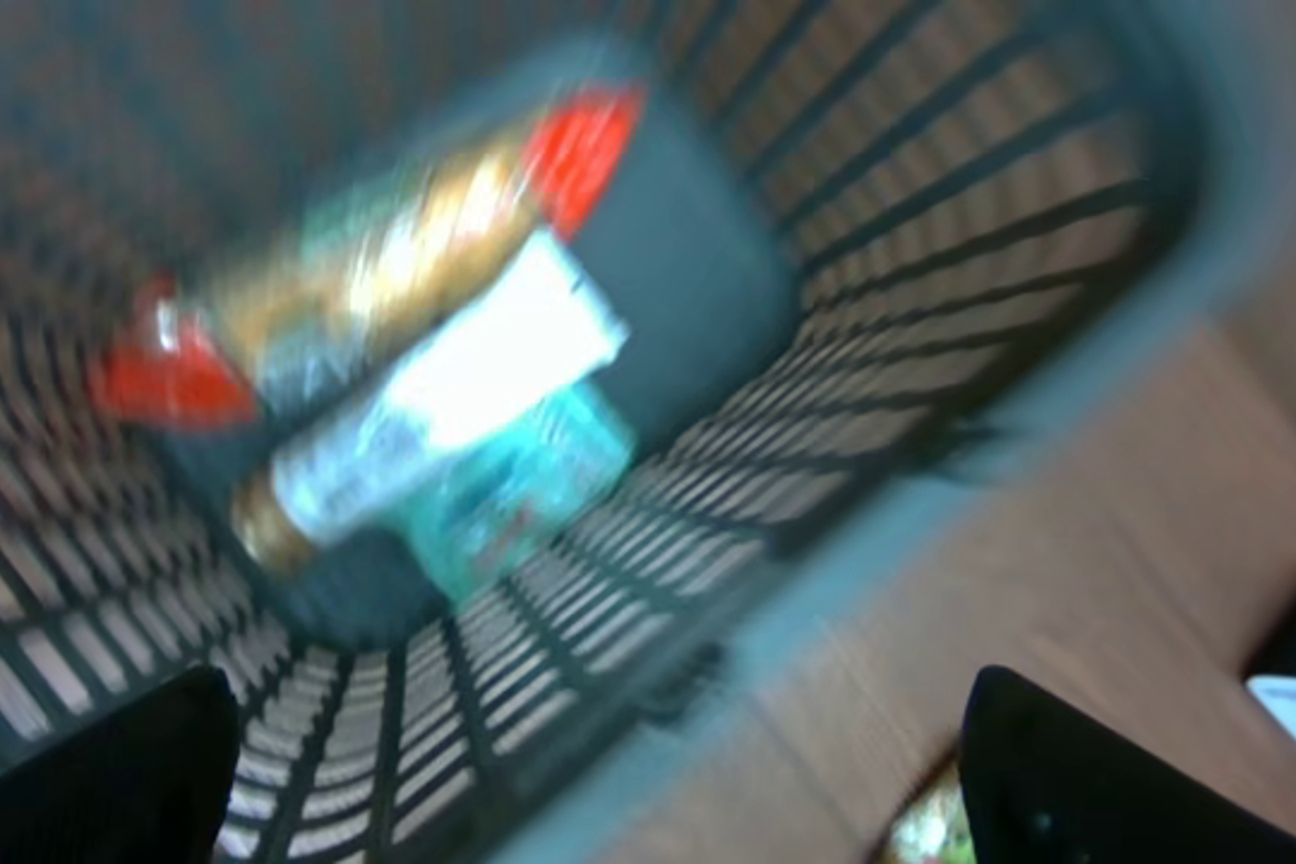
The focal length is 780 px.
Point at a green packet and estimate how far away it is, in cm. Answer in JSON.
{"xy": [483, 514], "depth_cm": 41.3}
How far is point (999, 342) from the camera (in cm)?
26.3
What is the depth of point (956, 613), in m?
0.515
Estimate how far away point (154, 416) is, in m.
0.383
